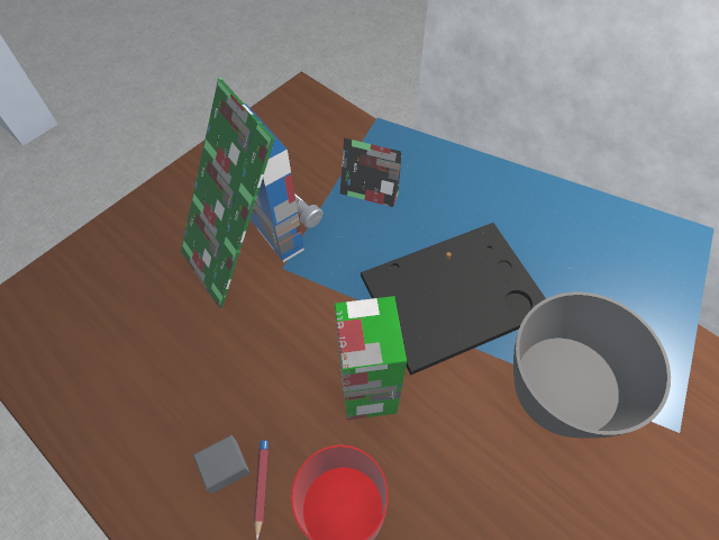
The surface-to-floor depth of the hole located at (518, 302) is 0.008 meters.
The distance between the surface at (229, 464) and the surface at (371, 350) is 0.199 meters.
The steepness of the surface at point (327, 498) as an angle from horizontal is 0 degrees.
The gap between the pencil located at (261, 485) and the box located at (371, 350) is 0.085 meters.
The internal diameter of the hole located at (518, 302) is 0.033 meters.
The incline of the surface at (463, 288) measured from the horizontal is 0 degrees.
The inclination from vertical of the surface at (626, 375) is 15 degrees.
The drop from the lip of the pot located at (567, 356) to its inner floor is 0.076 meters.
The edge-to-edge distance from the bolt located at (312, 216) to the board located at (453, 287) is 0.097 meters.
